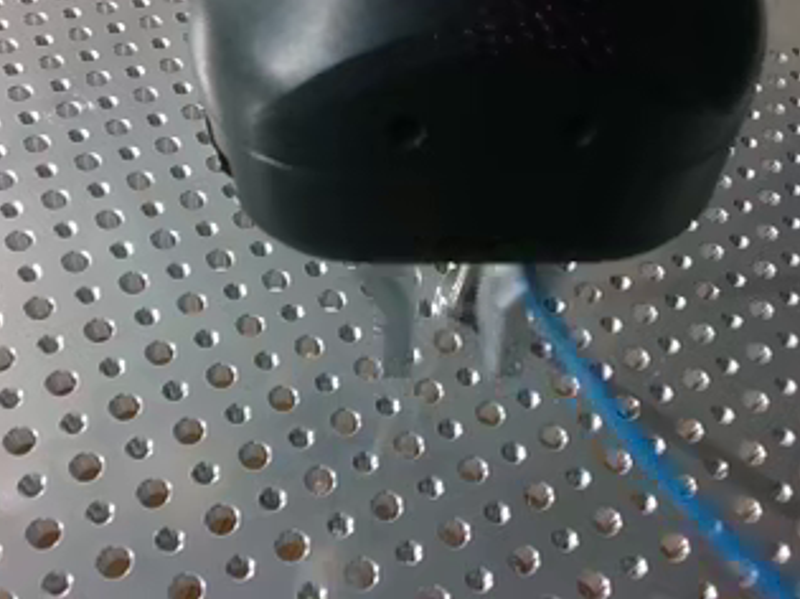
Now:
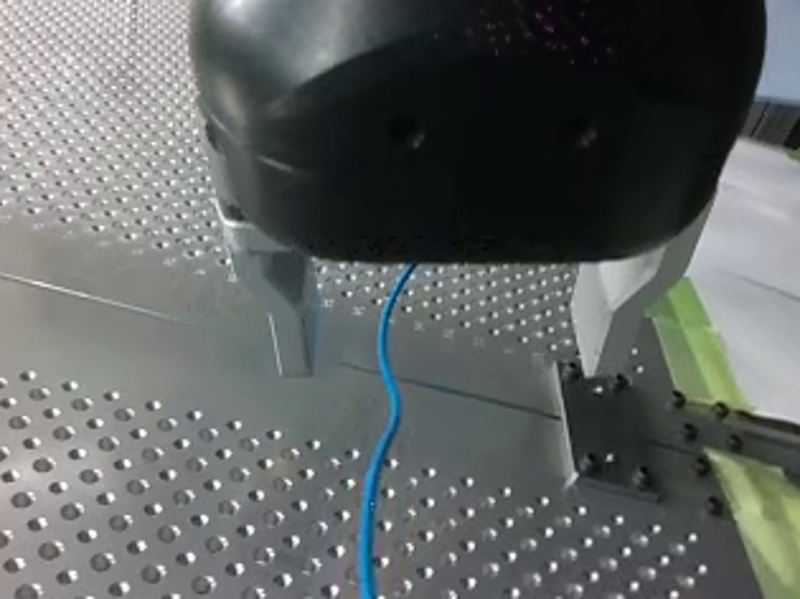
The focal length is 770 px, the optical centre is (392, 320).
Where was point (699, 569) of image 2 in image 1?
out of view
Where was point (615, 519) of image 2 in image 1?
out of view
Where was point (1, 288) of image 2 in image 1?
out of view
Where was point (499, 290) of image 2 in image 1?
out of view
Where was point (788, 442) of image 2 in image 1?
out of view
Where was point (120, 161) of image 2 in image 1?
out of view
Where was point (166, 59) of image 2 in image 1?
out of view
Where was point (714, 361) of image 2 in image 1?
out of view
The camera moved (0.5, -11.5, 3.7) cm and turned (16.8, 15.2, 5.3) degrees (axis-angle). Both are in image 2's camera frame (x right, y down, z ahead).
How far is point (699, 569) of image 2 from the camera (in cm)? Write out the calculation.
Match in image 1: out of view, so can't triangulate
Depth by eye ≈ 38.4 cm
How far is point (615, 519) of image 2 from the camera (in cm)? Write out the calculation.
Match in image 1: out of view, so can't triangulate
Depth by eye ≈ 39.9 cm
